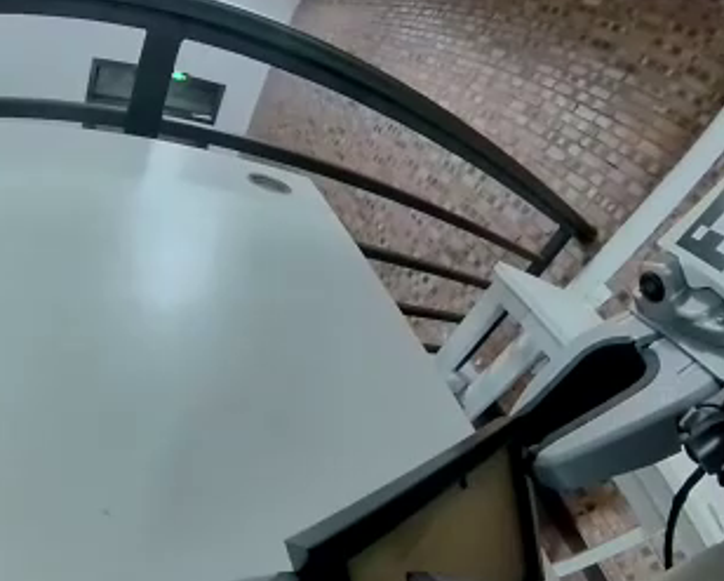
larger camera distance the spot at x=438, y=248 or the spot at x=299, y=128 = spot at x=299, y=128
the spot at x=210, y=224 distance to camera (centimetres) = 35
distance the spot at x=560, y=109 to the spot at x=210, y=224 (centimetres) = 188
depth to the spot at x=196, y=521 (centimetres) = 12
